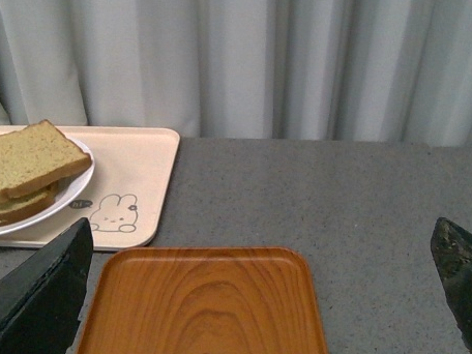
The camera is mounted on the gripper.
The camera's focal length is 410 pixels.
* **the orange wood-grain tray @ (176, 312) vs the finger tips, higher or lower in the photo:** lower
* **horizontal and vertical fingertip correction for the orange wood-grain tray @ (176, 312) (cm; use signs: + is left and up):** 5.0, -27.8
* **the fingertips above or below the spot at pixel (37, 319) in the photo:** above
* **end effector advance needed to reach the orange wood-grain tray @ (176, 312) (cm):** 18.3
